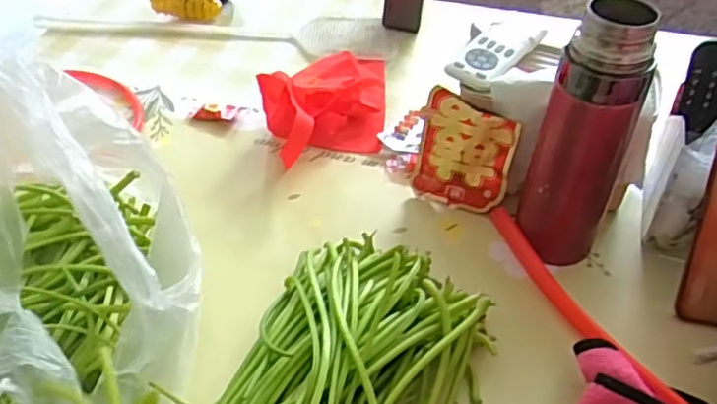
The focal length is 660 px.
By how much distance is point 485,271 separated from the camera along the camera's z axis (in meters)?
0.547

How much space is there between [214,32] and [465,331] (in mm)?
572

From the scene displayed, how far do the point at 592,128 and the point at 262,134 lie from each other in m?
0.340

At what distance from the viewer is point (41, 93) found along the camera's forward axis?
33.8cm

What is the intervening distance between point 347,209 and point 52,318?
0.860ft

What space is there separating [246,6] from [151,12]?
125mm

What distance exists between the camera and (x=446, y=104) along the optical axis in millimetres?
589

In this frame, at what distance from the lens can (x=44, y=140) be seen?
338 mm

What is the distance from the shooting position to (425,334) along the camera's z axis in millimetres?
451

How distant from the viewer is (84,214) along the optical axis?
0.333m

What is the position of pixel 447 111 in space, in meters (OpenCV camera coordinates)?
(0.080, -0.080, 0.589)

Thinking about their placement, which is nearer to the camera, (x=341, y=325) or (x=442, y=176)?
(x=341, y=325)

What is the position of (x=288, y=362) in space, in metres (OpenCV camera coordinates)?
(-0.046, 0.103, 0.426)

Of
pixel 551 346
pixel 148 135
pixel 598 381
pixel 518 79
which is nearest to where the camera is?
pixel 598 381

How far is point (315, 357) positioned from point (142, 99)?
43.3cm

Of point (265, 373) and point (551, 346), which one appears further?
point (551, 346)

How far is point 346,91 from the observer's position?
68.1 centimetres

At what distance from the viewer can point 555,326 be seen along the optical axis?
1.614ft

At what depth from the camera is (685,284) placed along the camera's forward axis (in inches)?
20.10

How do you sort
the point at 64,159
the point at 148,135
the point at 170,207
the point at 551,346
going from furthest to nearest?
the point at 148,135, the point at 551,346, the point at 170,207, the point at 64,159

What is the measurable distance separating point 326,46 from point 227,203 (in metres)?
0.300

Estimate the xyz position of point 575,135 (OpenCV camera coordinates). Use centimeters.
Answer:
(16.1, -4.9, 48.8)

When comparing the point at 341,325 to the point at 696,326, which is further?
the point at 696,326
